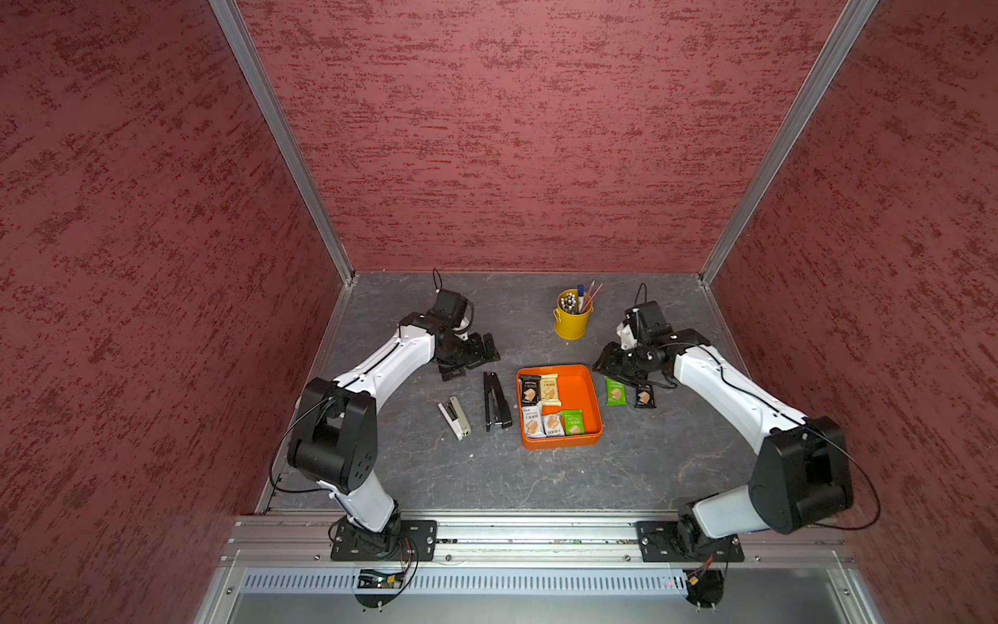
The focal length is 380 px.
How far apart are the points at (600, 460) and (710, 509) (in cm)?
27.5
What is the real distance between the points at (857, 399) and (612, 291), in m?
0.630
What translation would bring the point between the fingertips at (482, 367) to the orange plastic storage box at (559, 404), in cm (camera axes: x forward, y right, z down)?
4.4, 18.9, 9.9
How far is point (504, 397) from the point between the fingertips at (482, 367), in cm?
10.9
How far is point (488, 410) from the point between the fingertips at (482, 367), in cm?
11.1
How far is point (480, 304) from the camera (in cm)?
117.1
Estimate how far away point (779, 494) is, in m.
0.442
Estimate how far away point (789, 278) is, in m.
0.914
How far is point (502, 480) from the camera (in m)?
0.833
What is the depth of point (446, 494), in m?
0.817
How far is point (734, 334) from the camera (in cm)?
113.9
